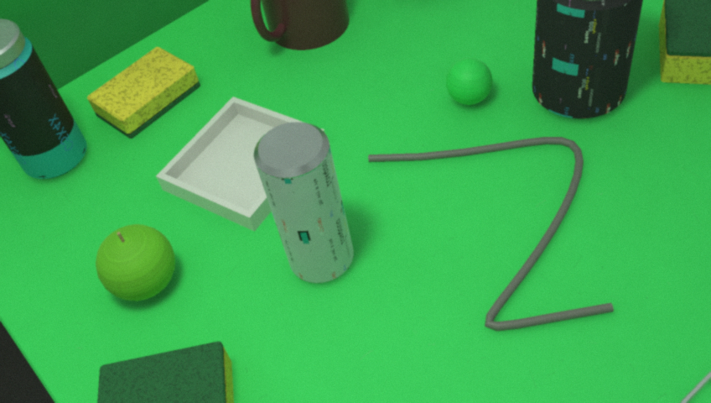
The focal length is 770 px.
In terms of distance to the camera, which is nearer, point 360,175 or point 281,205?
point 281,205

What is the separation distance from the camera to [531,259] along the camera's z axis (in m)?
0.59

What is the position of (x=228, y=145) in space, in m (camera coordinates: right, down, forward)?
(-0.120, -0.053, 0.726)

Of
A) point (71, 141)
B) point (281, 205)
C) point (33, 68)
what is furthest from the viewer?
point (71, 141)

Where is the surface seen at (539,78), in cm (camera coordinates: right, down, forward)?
(16.3, -10.9, 68.4)

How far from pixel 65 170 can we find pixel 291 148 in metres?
0.30

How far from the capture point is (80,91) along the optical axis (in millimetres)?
814

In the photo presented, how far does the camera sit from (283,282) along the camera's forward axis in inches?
24.41

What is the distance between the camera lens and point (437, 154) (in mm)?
679

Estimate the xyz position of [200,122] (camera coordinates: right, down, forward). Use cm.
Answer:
(-15.2, -7.8, 75.7)

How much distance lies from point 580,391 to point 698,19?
1.234ft

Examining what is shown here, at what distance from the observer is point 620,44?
0.63 meters

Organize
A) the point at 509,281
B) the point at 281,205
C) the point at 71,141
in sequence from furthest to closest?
the point at 71,141
the point at 509,281
the point at 281,205

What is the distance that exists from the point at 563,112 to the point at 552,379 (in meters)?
0.26

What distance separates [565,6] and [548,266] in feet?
0.67

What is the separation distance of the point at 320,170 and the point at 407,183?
163 millimetres

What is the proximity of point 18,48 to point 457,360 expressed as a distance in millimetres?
437

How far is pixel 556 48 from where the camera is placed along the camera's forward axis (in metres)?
0.64

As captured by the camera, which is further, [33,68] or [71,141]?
[71,141]

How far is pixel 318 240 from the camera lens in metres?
0.57

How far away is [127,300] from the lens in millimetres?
629

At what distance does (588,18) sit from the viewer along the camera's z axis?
603mm

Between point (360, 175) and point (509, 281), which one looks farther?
point (360, 175)
